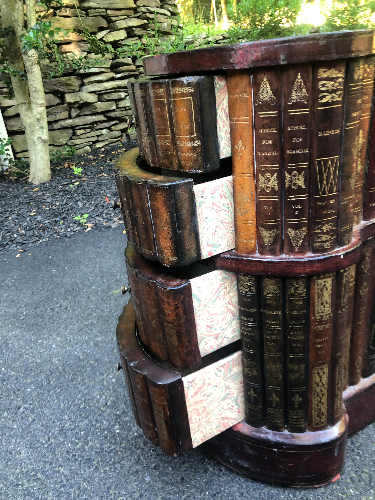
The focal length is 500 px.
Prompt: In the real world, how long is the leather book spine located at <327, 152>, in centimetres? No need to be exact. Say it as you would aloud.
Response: Twenty-six centimetres.

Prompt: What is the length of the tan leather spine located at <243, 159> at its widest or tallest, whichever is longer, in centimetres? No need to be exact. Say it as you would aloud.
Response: Twenty-six centimetres.

